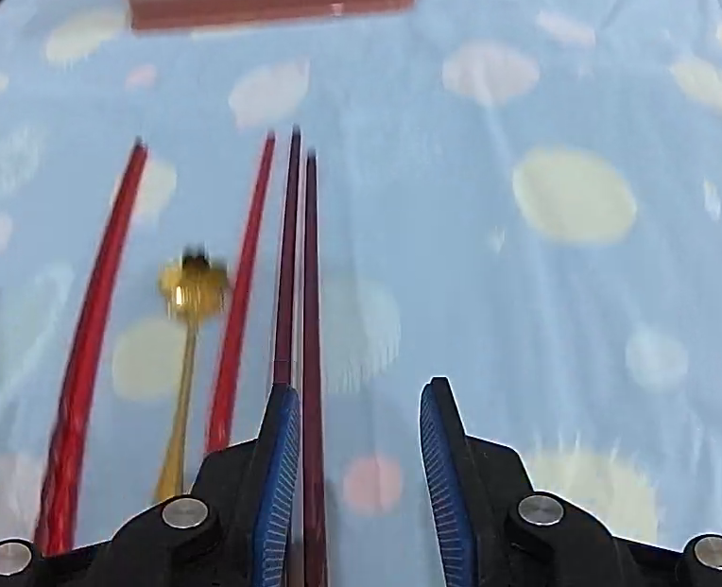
Input: I need to know if pixel (575, 495) is closer than 120 millimeters to the camera.
a: Yes
b: No
Output: b: No
Input: Depth of pixel (587, 113) minus depth of pixel (602, 534)?
a: 181 millimeters
b: 342 millimeters
Output: a: 181 millimeters
Input: Determine the additional camera distance of pixel (402, 287) over pixel (337, 546).
a: 23 millimeters
b: 47 millimeters
c: 33 millimeters
Output: b: 47 millimeters
Input: At what distance from the camera does pixel (514, 159) appear?
a: 500 millimeters
b: 243 millimeters
Output: b: 243 millimeters
Input: How far are pixel (337, 546) and pixel (575, 495) from each other?
a: 47 millimeters
b: 192 millimeters
c: 120 millimeters
d: 75 millimeters
Output: d: 75 millimeters
